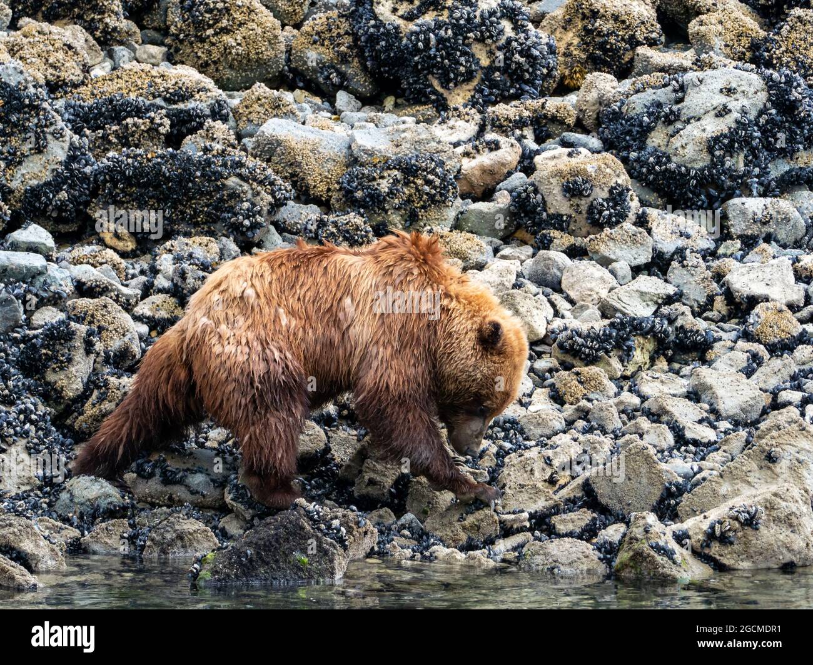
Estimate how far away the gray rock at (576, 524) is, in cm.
893.0
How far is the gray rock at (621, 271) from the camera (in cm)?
1244.5
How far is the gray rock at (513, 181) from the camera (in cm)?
1372.7
